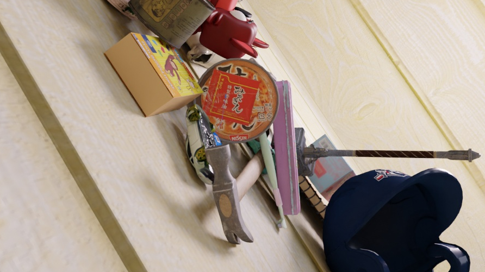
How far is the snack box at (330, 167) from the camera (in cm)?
97.9
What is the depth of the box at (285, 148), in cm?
79.9
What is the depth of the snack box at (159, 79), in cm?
62.0
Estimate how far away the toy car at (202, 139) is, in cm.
61.1
